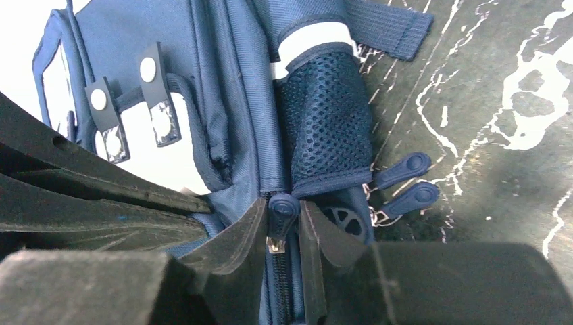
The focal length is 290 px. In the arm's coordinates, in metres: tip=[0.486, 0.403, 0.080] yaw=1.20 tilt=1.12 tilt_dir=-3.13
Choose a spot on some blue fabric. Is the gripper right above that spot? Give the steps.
Blue fabric: pixel (390, 28)
Going straight down, the gripper lands at: (271, 200)
Offset right in the image ~ 0.051 m
Offset up in the image ~ 0.099 m
Image right, in the arm's axes = (cos(yaw), sin(yaw)) = (cos(1.20), sin(1.20)) = (0.362, 0.932)
Image up, in the arm's axes = (-sin(yaw), cos(yaw)) = (-0.932, 0.362)
Move = offset right * image right + offset up * image up = 0.051 * (0.362, 0.932) + 0.099 * (-0.932, 0.362) = (-0.074, 0.083) m
Goal = tip + move = (0.486, 0.403) + (-0.074, 0.083) = (0.412, 0.486) m
Distance to move = sqrt((-0.074)**2 + 0.083**2) = 0.111 m
Lined up (within 0.02 m)? 0.111 >= 0.02, so no
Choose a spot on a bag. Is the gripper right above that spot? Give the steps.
Bag: pixel (205, 91)
Going straight down, the gripper lands at: (271, 200)
Offset right in the image ~ -0.026 m
Offset up in the image ~ 0.058 m
Image right, in the arm's axes = (cos(yaw), sin(yaw)) = (cos(1.20), sin(1.20)) = (0.362, 0.932)
Image up, in the arm's axes = (-sin(yaw), cos(yaw)) = (-0.932, 0.362)
Move = offset right * image right + offset up * image up = -0.026 * (0.362, 0.932) + 0.058 * (-0.932, 0.362) = (-0.063, -0.003) m
Goal = tip + move = (0.486, 0.403) + (-0.063, -0.003) = (0.423, 0.400) m
Distance to move = sqrt((-0.063)**2 + (-0.003)**2) = 0.063 m
Lined up (within 0.02 m)? 0.063 >= 0.02, so no
